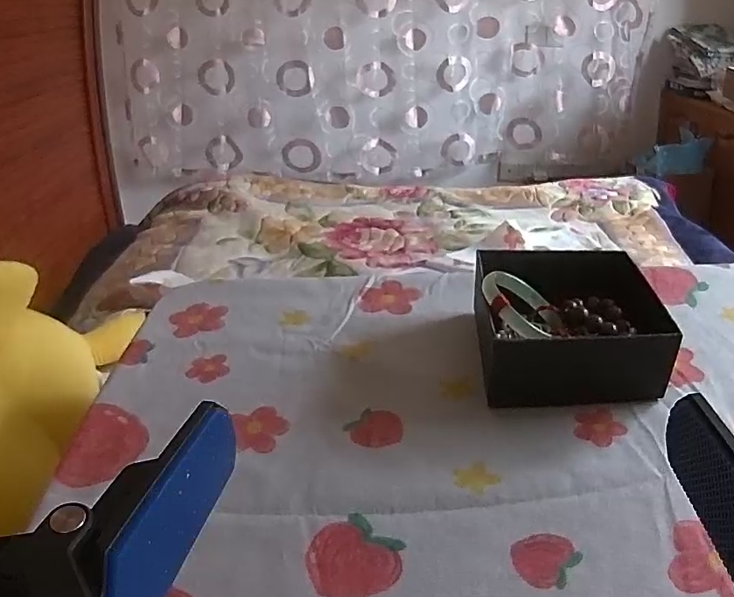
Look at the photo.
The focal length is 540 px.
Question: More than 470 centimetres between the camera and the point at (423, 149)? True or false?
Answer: false

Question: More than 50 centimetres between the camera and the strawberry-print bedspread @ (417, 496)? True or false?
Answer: false

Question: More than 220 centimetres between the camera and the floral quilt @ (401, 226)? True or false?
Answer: false

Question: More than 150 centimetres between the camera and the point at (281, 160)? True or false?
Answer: true

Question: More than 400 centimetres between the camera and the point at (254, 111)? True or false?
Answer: false

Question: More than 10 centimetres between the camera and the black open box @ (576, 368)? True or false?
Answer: true

